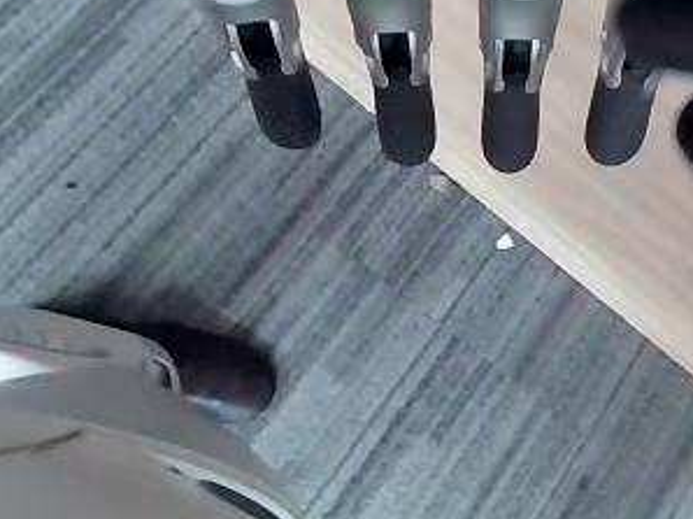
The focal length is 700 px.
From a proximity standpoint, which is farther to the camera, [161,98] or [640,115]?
[161,98]

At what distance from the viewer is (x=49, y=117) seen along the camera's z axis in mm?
614

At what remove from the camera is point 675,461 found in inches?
24.53

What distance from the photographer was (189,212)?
61.4cm

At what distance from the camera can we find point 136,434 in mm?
228

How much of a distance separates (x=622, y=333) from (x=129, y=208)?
0.444 m

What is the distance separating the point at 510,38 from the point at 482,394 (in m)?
0.508

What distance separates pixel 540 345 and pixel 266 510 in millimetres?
465

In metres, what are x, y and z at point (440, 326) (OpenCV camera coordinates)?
(0.084, 0.060, 0.622)

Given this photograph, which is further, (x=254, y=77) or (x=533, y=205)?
(x=533, y=205)

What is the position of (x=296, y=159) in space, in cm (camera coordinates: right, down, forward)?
(-3.9, -8.6, 63.1)

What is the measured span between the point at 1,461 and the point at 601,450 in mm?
548

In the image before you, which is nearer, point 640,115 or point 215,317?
point 640,115

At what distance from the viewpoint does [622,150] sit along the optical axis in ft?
0.474

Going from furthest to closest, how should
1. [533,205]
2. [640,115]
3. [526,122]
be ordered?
1. [533,205]
2. [526,122]
3. [640,115]

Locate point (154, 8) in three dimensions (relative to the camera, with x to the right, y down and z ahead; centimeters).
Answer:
(-15.1, -20.6, 63.7)

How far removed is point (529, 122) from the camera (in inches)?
6.49

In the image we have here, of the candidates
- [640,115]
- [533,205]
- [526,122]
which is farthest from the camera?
[533,205]

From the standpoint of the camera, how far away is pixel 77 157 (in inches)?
24.10

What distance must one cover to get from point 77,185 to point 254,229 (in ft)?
0.438

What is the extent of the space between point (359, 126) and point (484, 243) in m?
0.153

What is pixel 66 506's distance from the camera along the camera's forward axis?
178mm

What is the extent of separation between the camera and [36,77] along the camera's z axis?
2.027 feet
